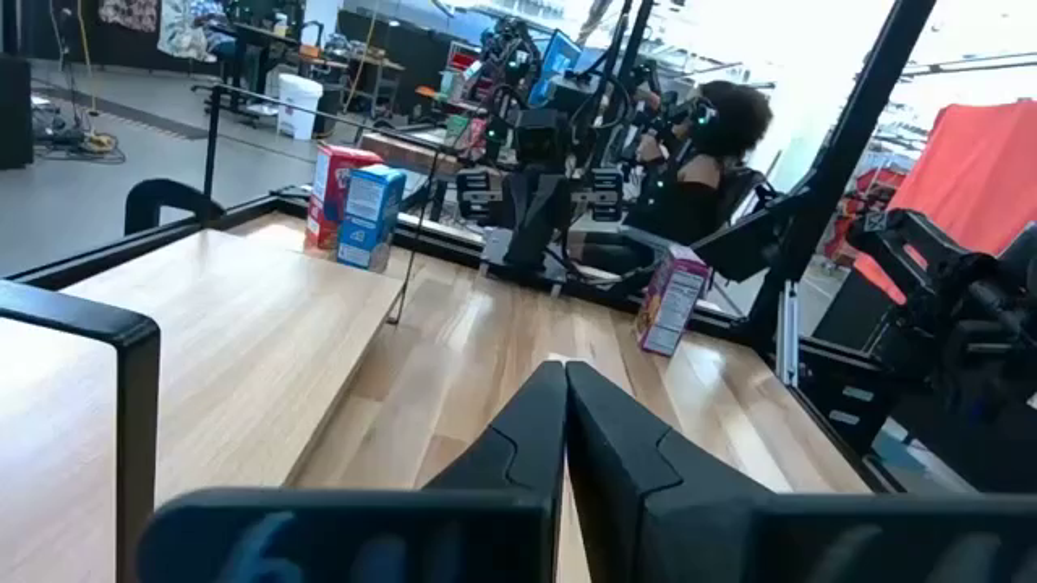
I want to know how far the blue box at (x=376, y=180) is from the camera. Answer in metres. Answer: Somewhere near 0.581 m.
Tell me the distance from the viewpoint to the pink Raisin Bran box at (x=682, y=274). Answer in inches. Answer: Estimated at 24.2 in.
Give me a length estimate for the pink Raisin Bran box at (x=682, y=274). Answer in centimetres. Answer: About 13.2 cm.
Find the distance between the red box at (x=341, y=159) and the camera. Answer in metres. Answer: Estimated at 0.628 m.
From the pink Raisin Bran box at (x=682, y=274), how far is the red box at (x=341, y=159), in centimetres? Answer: Close to 42.9 cm.
